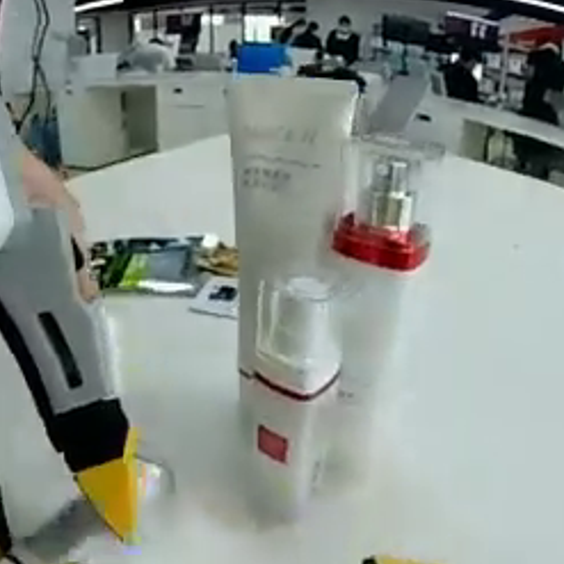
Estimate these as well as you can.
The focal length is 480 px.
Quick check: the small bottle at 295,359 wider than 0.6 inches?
Yes

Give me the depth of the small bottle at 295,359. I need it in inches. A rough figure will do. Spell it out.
Seven inches

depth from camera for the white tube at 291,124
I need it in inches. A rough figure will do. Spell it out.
Seven inches

